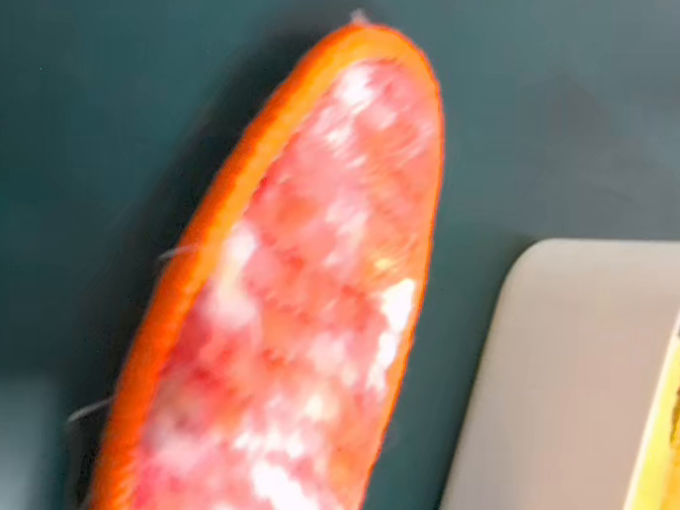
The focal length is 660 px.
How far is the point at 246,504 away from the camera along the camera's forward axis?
0.116m

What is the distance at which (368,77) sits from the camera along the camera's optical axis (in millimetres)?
122

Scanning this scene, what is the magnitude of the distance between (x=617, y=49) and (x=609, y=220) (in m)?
0.050

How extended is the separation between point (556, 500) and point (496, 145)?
0.262 ft

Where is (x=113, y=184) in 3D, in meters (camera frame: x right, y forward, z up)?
(-0.034, 0.097, 0.010)

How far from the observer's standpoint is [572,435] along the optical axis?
7.11 inches

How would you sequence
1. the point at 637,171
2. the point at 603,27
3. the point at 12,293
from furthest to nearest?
the point at 637,171, the point at 603,27, the point at 12,293

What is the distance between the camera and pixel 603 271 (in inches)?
7.41

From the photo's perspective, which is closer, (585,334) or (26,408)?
(26,408)

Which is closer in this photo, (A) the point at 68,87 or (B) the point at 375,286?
(A) the point at 68,87

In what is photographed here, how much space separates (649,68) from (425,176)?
0.454ft

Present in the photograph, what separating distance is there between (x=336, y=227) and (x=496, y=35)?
0.077 meters

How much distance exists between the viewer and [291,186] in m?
0.113

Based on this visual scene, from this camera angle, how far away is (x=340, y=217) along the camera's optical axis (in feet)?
0.404

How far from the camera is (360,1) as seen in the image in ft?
0.440

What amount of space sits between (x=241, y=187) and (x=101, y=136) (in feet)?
0.077

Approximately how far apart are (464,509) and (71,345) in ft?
0.422

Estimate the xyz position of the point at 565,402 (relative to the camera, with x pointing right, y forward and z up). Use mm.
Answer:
(49, 183, -32)

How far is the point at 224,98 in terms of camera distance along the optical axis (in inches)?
4.39

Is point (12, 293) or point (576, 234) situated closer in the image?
point (12, 293)

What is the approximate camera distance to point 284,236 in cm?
11.3

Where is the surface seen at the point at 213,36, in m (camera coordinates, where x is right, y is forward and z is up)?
(-0.021, 0.107, 0.034)

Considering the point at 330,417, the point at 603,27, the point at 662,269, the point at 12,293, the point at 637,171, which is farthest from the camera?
the point at 637,171
